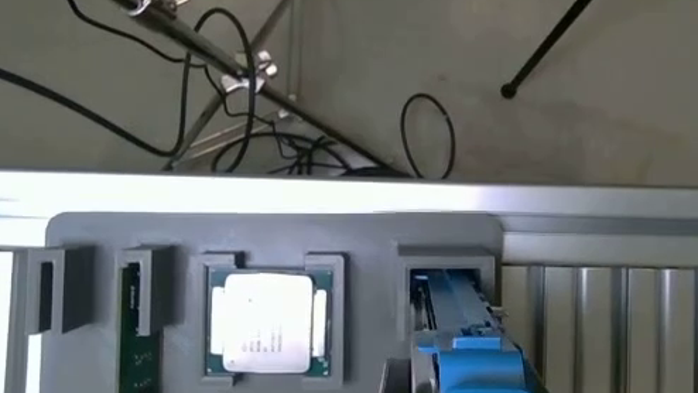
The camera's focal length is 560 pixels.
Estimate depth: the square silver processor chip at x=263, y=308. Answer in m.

Its depth is about 0.237 metres.

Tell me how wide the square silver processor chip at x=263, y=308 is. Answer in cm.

I'd say 4.3 centimetres.

